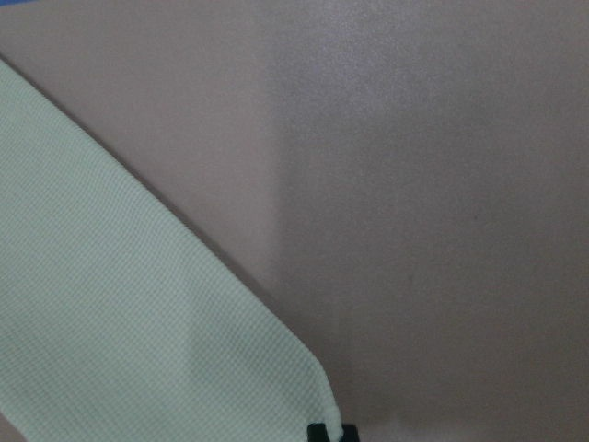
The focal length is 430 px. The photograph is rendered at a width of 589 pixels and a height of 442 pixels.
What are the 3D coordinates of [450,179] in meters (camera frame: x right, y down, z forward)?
(0.062, -0.016, 0.170)

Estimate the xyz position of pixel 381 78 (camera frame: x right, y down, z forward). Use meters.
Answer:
(0.036, -0.060, 0.180)

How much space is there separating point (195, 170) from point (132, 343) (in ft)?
0.25

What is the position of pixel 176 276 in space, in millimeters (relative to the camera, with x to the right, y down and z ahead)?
(-50, 24, 178)

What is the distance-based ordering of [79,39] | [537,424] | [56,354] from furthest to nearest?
1. [79,39]
2. [56,354]
3. [537,424]

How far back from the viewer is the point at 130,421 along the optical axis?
0.17 m

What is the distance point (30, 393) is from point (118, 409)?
0.04m

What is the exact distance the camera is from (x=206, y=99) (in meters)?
0.19

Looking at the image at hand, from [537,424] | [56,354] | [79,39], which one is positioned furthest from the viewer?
[79,39]

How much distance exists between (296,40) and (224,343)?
5.27 inches

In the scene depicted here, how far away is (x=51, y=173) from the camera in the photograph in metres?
0.20

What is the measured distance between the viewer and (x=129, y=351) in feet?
0.58

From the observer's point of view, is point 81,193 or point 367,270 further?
point 81,193

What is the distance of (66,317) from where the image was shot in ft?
0.60

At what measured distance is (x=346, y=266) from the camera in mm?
172

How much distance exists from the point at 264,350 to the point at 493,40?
155 mm

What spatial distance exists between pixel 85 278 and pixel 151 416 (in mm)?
65

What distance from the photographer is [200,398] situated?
6.51 inches

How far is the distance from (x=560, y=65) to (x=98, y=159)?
0.20 m

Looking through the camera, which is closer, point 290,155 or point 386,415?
point 386,415

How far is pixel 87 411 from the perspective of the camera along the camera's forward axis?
16.9 cm

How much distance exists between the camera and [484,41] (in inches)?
6.90

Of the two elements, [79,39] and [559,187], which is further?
[79,39]
